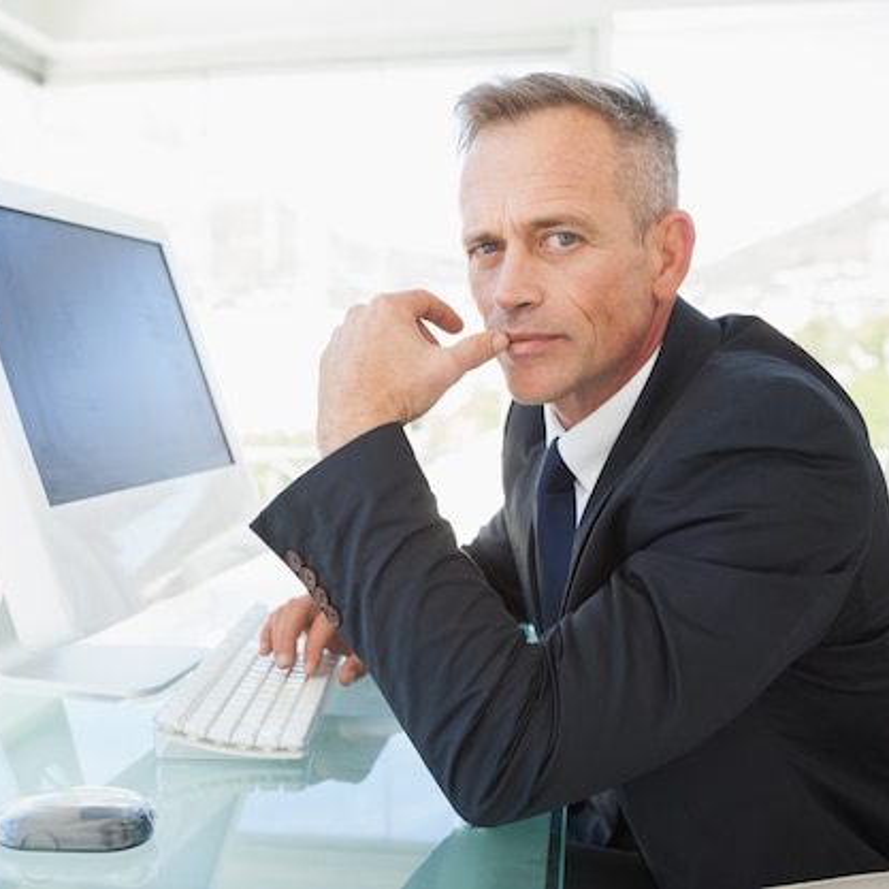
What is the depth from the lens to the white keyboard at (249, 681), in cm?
113.6
